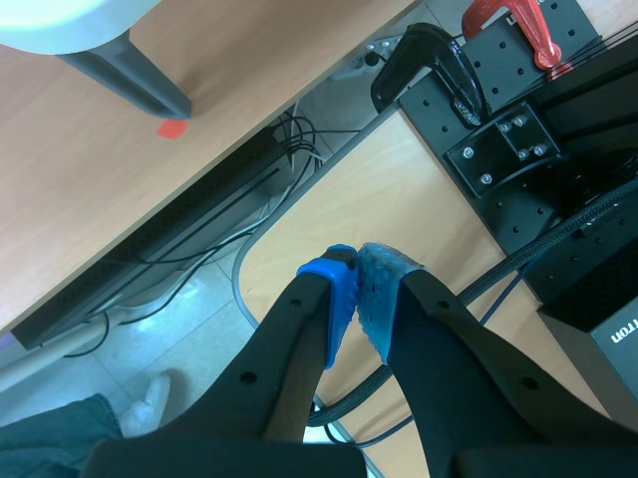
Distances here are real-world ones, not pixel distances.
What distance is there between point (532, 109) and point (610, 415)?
12.82 inches

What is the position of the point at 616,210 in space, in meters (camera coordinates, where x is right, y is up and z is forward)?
(0.290, 0.036, 0.382)

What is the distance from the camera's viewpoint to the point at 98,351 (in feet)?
3.736

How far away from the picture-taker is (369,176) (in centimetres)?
38.2

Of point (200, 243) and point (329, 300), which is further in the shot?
point (200, 243)

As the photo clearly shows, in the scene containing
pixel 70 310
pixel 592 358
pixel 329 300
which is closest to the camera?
pixel 329 300

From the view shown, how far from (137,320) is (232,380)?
1.207 metres

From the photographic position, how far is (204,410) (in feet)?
0.201

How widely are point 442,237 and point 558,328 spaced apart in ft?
0.458

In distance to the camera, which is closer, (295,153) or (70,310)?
(70,310)

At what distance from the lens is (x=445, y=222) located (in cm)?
38.8

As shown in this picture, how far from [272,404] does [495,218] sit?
14.49 inches

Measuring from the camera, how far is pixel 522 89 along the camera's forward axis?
373 millimetres

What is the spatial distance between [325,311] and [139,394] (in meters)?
1.263

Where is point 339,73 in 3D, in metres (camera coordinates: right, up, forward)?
(0.047, 0.480, 1.076)

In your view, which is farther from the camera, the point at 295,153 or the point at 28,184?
the point at 295,153

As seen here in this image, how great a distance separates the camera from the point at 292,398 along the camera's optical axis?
0.248 feet

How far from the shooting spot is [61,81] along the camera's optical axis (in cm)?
37.9

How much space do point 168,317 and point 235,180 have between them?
28.92 inches

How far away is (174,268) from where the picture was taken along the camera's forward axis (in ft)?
3.171

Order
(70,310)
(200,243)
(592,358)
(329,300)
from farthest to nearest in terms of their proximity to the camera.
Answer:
(200,243), (70,310), (592,358), (329,300)

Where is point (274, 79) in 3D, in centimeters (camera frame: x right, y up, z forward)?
(-4.7, 16.7, 38.8)

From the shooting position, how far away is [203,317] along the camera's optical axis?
3.768ft
